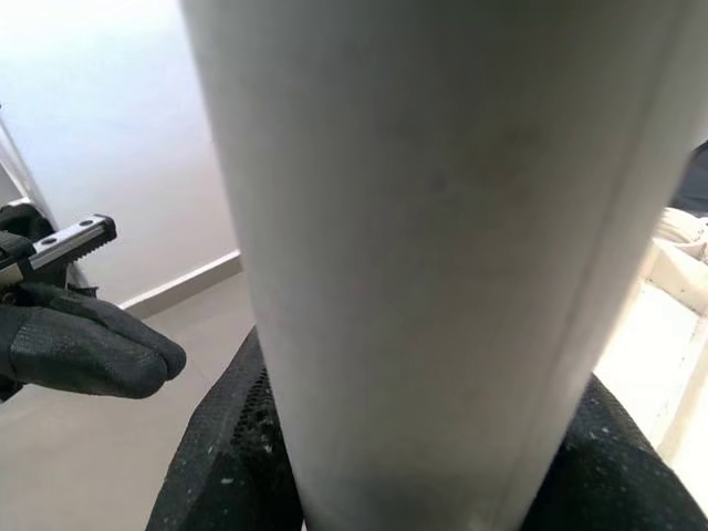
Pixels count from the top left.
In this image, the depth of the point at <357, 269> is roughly 4.8 cm.
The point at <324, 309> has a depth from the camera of 5.2 cm.
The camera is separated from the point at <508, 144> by 4.0 cm.
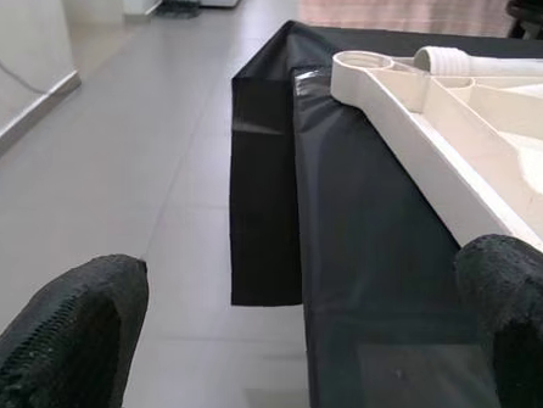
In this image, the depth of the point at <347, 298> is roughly 20.5 cm.
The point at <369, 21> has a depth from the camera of 111.4 cm.
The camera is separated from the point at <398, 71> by 34.2 cm.
